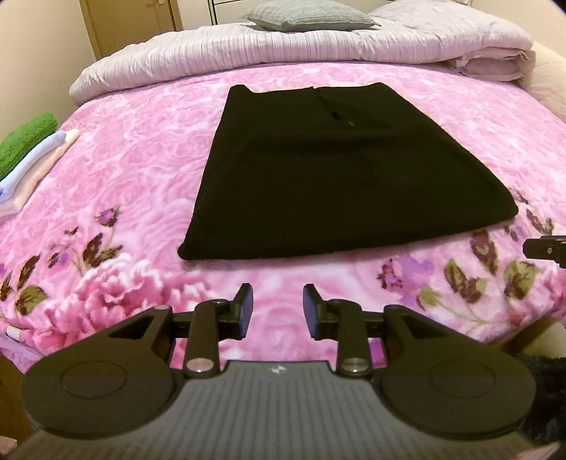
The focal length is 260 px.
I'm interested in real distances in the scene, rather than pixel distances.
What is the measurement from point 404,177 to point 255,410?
0.34m

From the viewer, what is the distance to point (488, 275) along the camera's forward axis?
22.4cm

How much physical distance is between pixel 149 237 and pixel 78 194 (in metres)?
0.24

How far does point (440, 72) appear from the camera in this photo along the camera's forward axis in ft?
2.29

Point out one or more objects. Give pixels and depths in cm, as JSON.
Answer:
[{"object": "plush pink blanket", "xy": [123, 149], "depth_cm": 48.0}, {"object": "grey textured pillow", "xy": [311, 17], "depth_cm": 68.6}, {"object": "ribbed pale lilac duvet", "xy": [283, 53], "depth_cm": 71.2}, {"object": "black garment", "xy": [339, 176], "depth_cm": 32.2}]

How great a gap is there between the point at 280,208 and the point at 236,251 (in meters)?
0.07

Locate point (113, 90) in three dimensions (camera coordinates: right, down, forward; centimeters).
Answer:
(-62.6, -52.0, 76.6)

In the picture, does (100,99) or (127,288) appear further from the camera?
(100,99)

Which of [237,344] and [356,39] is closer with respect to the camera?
[237,344]

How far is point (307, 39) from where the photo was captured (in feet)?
2.25

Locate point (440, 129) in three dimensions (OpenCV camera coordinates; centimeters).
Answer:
(29.0, -17.4, 38.6)

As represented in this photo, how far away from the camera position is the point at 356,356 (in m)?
0.07

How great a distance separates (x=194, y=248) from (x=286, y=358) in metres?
0.14

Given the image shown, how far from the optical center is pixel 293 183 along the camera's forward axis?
0.32 meters

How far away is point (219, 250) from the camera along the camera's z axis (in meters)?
0.26

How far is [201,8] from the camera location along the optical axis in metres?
1.49

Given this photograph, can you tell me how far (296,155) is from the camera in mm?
360

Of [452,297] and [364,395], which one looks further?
[452,297]
